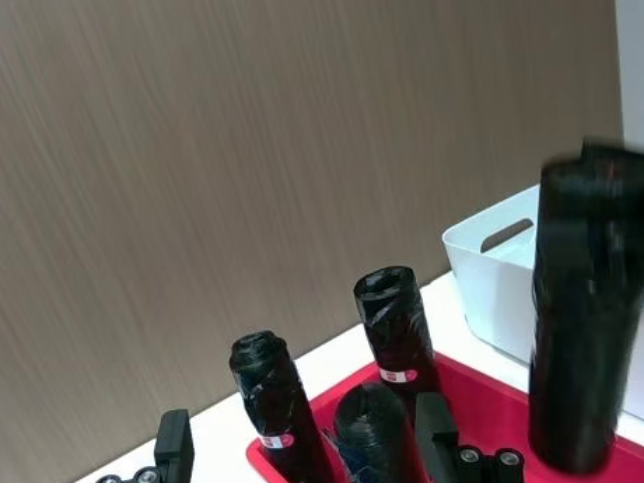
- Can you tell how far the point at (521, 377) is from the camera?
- about 52.2 cm
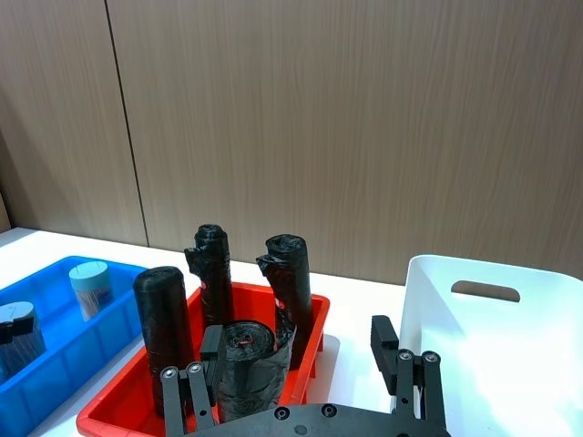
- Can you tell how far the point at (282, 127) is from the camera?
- about 58.2 cm
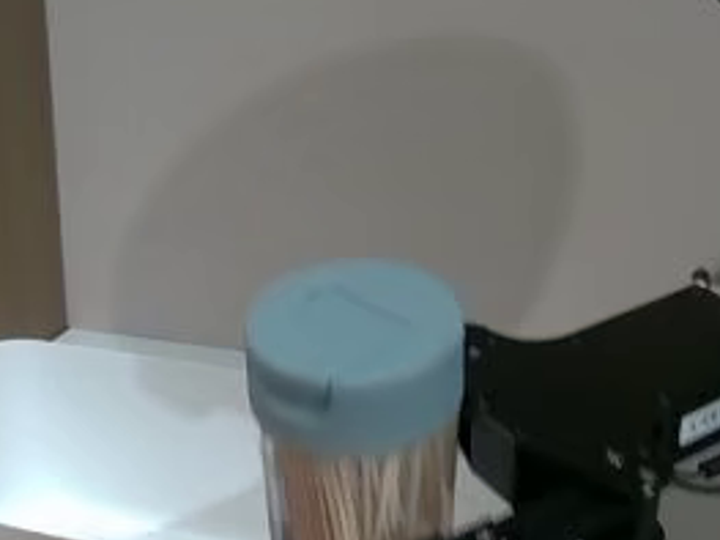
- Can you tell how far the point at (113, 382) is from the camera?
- about 65.7 cm
